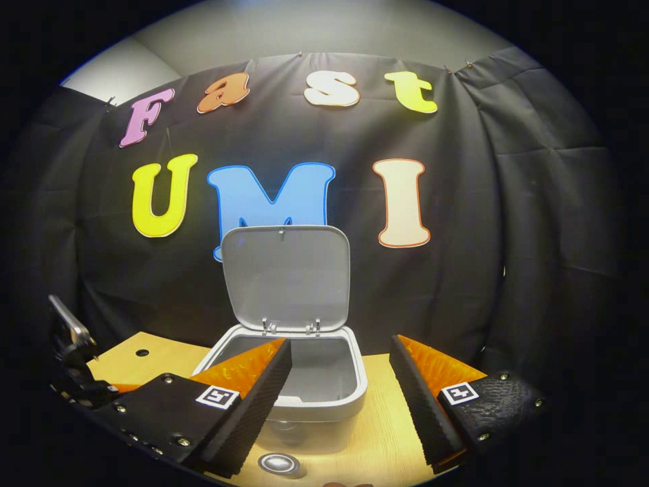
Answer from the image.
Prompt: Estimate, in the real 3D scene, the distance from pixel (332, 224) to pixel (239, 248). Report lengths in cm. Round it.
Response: The distance is about 31 centimetres.

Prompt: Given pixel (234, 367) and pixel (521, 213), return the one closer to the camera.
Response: Looks like pixel (234, 367).

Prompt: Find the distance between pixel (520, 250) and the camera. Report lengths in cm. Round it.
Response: Pixel (520, 250) sits about 47 centimetres away.

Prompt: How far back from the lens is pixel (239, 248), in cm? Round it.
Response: Close to 30 centimetres.

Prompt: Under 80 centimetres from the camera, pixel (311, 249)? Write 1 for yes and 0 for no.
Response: 1

